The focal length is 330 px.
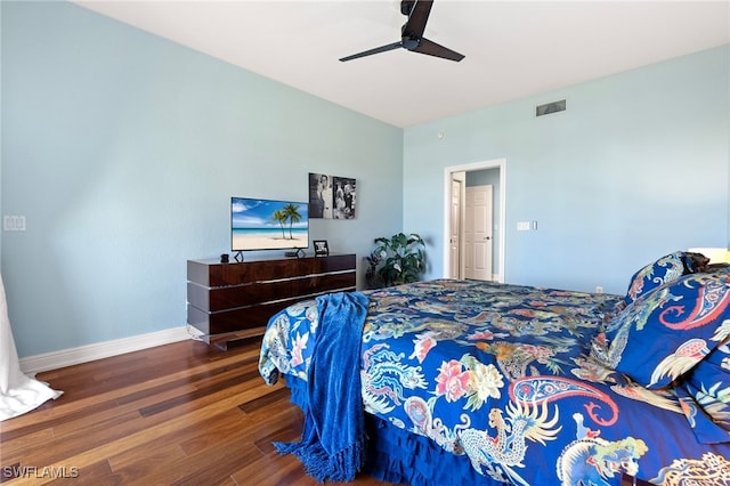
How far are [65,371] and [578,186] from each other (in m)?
5.39

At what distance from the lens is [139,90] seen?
9.76 ft

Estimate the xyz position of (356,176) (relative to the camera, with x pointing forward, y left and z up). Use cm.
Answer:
(499, 13, 100)

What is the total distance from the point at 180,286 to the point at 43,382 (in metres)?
1.18

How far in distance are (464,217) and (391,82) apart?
3596mm

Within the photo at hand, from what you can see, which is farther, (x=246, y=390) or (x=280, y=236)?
(x=280, y=236)

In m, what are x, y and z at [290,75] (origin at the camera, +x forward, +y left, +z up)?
(3.81, 0.86, 1.92)

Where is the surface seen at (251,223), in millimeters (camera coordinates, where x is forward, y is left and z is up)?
(3363, 1151, 203)

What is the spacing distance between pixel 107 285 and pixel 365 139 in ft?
12.2

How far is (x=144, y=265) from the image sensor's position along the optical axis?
305 centimetres

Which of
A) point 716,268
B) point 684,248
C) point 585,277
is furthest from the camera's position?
point 585,277

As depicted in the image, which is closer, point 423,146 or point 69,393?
point 69,393

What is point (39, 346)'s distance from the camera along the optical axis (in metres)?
2.56

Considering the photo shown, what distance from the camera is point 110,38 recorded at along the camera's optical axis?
9.23 feet

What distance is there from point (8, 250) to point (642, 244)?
18.9 ft

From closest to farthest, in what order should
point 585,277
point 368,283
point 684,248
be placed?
1. point 684,248
2. point 585,277
3. point 368,283

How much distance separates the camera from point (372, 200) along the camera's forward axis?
5.25 meters

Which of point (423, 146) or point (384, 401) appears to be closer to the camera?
point (384, 401)

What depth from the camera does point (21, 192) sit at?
8.06 ft

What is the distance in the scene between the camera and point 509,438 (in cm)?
105

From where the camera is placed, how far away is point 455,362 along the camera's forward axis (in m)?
1.22

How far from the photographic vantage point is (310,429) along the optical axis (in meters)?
1.66

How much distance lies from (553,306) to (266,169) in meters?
3.24
